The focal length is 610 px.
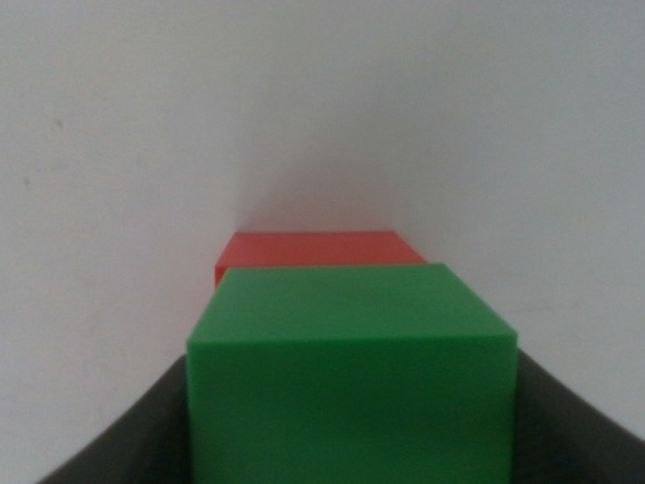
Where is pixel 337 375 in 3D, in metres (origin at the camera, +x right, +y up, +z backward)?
(0.002, -0.019, -0.088)

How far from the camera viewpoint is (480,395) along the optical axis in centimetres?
9.3

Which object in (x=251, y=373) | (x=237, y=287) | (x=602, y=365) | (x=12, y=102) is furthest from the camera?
(x=602, y=365)

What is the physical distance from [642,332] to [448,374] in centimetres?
13.7

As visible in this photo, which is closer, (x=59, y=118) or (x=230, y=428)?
(x=230, y=428)

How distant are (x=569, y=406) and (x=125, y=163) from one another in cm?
13.3

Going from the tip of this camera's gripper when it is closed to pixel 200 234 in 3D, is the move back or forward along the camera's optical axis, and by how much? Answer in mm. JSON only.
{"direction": "forward", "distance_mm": 60}

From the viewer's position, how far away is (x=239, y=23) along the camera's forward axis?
0.175m

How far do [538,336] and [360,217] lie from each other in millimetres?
69

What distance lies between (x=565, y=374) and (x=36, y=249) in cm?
16.7

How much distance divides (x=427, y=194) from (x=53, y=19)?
11.7cm

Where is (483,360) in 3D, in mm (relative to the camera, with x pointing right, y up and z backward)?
(24, -18, -92)

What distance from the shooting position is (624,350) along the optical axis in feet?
0.649

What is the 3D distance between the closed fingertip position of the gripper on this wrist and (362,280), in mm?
25

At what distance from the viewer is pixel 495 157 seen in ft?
0.615

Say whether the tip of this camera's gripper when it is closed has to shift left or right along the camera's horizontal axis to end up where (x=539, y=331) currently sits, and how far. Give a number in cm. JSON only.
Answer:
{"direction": "right", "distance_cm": 6.4}

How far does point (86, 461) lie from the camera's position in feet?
0.265

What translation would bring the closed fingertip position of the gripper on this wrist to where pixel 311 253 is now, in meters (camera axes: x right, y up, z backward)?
(-0.009, 0.028, -0.051)

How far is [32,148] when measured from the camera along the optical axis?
17.1cm

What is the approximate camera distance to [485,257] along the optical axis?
191 millimetres

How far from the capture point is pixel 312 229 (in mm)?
187

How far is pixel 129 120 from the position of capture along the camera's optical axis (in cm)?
17.2

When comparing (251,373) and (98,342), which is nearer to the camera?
(251,373)

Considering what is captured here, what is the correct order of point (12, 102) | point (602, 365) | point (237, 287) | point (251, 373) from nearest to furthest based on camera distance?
1. point (251, 373)
2. point (237, 287)
3. point (12, 102)
4. point (602, 365)

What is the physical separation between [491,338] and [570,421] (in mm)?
16

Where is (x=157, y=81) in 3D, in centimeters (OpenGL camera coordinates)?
(-4.6, 4.5, -17.2)
